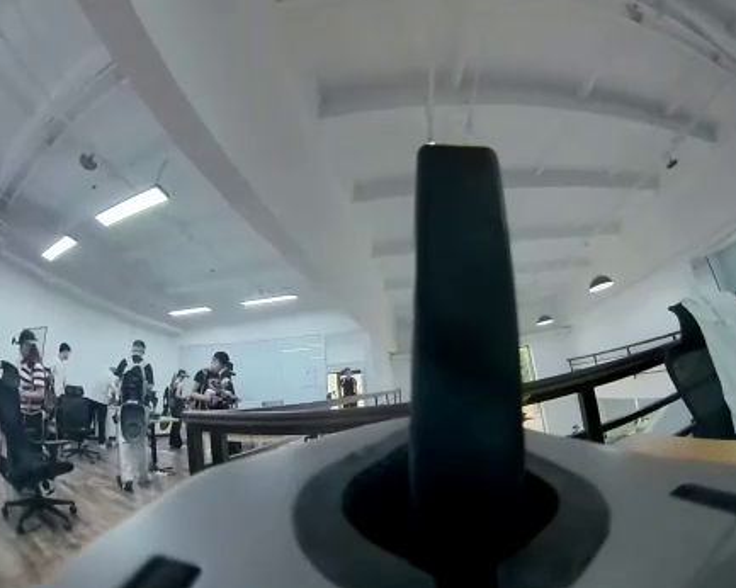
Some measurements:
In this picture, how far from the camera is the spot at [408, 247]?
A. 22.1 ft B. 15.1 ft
B.
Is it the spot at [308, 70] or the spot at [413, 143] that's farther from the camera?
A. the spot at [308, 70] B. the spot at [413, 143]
B.
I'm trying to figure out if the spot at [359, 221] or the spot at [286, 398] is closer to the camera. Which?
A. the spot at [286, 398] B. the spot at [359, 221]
B.
